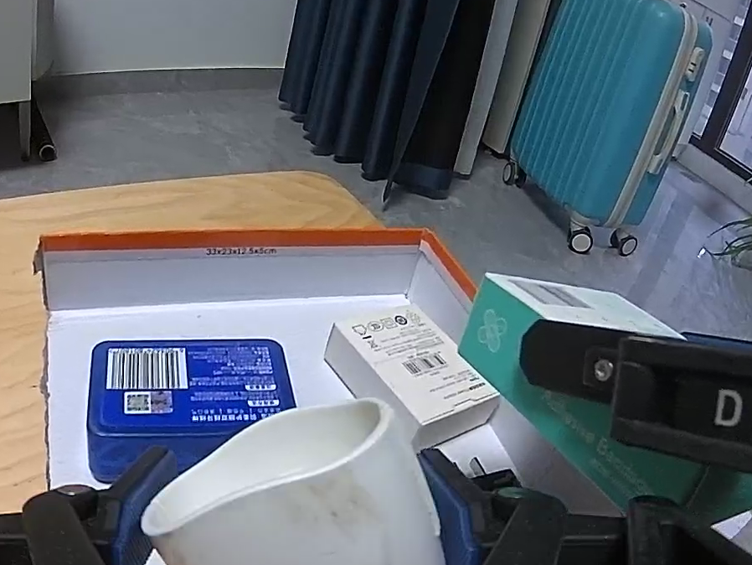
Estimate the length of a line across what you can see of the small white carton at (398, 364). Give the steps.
Real size: about 8.2 cm
Edges: (351, 316), (466, 432)
Apparent size = sqrt((466 - 351)^2 + (432 - 316)^2) = 163 px
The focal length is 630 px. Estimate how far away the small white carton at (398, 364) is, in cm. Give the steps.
Distance from the camera = focal length * real size / apparent size = 630 * 8.2 / 163 = 31.7 cm
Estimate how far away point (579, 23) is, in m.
1.224
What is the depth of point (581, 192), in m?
1.269
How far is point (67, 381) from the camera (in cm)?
28.9
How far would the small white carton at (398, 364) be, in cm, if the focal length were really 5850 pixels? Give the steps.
Distance from the camera = focal length * real size / apparent size = 5850 * 8.2 / 163 = 294.3 cm
